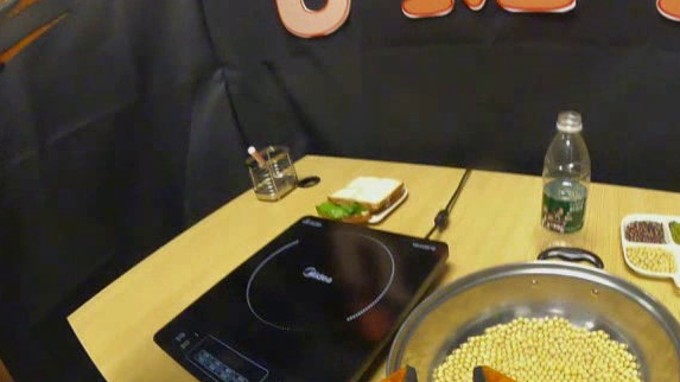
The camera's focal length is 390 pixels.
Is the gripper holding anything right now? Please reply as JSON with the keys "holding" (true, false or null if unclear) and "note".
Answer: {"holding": null, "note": "Only the orange and black tips show at the bottom edge, in front of the pan, so it isn't clear whether they touch anything."}
Not the pixel distance, the real one: how far is the silver pot located at (x=551, y=305) from the dish located at (x=673, y=244)? Reply in plain English.
Answer: Roughly 25.7 cm.
Which is the more distant of the silver pot located at (x=551, y=305) and the black cooktop located at (x=302, y=311)? Reply in plain English.
Answer: The black cooktop, by depth.
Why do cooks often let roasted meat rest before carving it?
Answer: Resting helps the meat hold on to its juices, so less runs out when it is cut.
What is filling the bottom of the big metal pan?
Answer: A layer of small, round, pale yellow beans is in the pan.
Tell me the distance from the camera to the point at (x=488, y=101). Reply in plain English.
Answer: 69.5 cm.
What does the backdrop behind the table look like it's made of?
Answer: Black fabric or similar sheeting
How far away does the dish located at (x=673, y=244) sit from the point where this was shot? Reply in plain English.
Answer: Looks like 37.8 cm.
